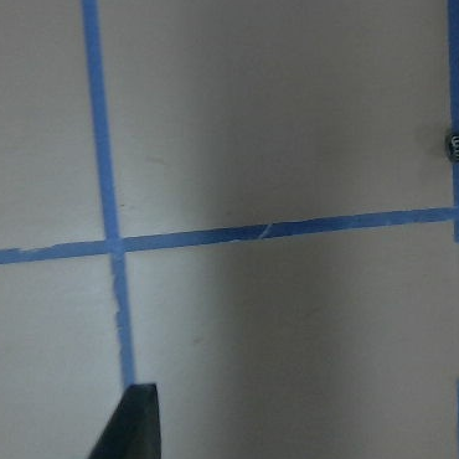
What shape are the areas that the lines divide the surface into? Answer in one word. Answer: Rectangular
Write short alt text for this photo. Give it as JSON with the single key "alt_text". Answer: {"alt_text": "A pale surface marked with a grid of blue lines, with a small dark object cut off at the right edge."}
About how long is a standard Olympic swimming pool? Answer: 50 metres
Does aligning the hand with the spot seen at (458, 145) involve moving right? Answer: yes
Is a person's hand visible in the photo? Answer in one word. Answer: No
